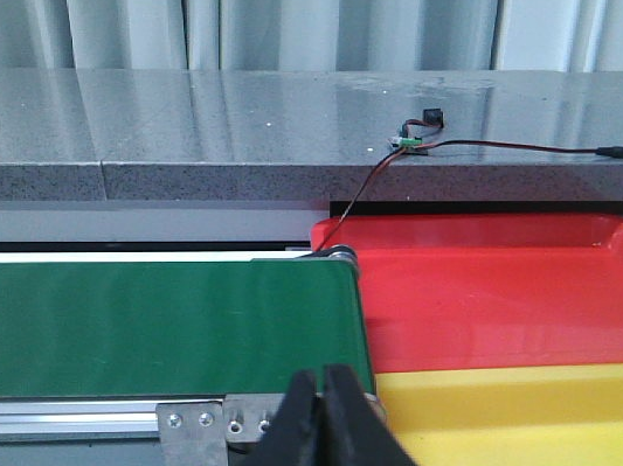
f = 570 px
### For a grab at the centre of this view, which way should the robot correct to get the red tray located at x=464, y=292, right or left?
right

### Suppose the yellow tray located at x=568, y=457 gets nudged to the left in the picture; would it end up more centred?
yes

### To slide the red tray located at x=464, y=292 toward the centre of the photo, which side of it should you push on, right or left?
right

